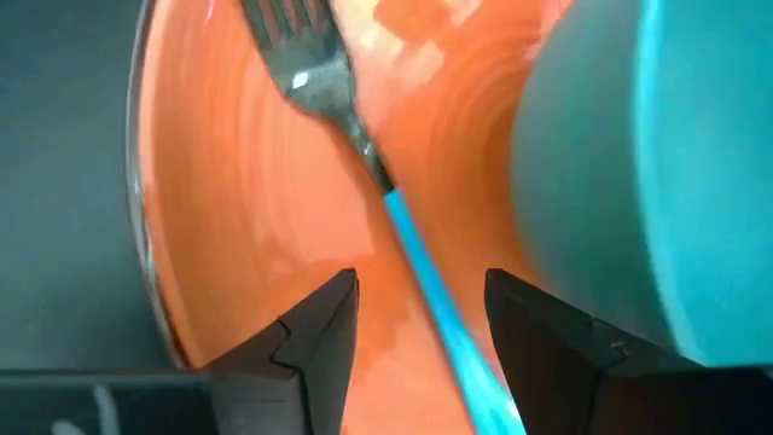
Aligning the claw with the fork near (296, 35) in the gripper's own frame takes 0.038m to the left and 0.068m up.
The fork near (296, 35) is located 0.084m from the end effector's fingertips.
